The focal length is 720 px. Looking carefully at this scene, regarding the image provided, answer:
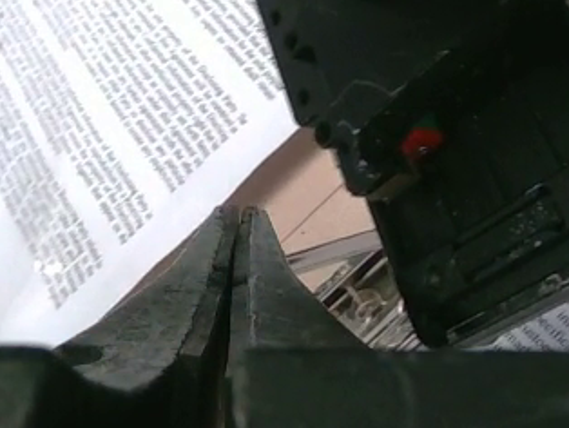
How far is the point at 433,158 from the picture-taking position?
0.123 metres

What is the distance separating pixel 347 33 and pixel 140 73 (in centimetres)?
17.0

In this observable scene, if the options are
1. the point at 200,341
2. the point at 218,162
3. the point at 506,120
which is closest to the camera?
the point at 200,341

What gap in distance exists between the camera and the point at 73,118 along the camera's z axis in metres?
0.281

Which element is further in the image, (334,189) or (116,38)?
(116,38)

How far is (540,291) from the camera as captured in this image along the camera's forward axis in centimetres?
10.7

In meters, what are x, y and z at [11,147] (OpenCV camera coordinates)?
(-0.114, -0.028, 0.294)

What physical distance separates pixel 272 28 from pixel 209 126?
0.112m

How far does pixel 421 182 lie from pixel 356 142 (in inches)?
0.68

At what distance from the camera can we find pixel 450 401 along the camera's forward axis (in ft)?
0.110

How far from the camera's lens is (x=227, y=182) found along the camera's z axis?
0.789ft

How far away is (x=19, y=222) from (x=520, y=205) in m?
0.222

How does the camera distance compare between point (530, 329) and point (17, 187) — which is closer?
point (530, 329)

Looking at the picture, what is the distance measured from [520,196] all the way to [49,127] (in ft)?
0.733

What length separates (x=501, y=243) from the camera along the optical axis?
0.111 m

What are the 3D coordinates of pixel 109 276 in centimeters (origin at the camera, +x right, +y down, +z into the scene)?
(-6.2, 2.1, 25.2)

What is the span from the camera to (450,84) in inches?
4.24

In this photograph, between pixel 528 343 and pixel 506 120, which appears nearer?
pixel 506 120

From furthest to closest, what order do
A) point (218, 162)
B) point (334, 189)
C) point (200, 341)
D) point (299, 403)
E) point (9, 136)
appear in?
point (9, 136) → point (218, 162) → point (334, 189) → point (200, 341) → point (299, 403)

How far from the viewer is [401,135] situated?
4.60 inches

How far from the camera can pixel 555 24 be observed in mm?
105

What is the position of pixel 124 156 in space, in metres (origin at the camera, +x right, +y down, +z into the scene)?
(-0.060, -0.022, 0.265)

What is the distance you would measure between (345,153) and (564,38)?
3.8 centimetres
